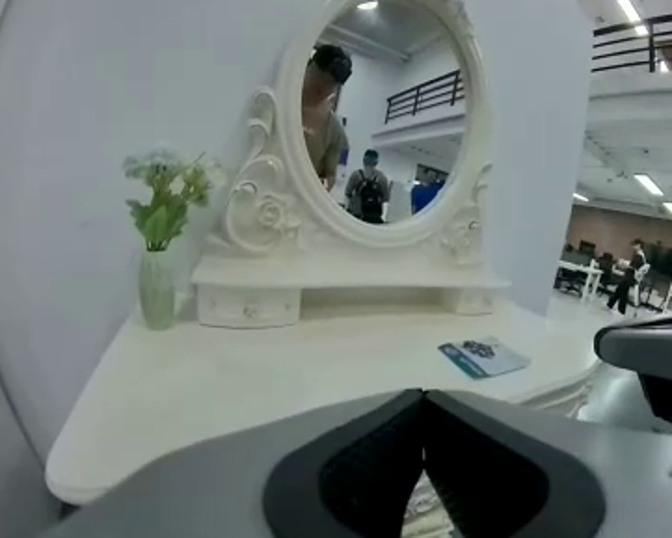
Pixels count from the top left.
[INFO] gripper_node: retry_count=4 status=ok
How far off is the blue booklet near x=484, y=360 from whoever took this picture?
about 17.7 inches
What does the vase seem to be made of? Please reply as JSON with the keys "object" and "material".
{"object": "vase", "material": "translucent green glass or plastic"}
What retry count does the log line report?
The log line reports a retry count of 4.
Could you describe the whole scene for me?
A white dressing table with an ornate oval mirror stands against a pale wall, with a vase of flowers and a small printed item on its top. People and an upper-level railing are reflected in the mirror, and a large room with desks and a person opens up on the right. Dark gripper jaws reach in from the bottom of the view.
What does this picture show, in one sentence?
It shows a gripper's view of a white vanity table with a carved oval mirror in a large, bright indoor space.
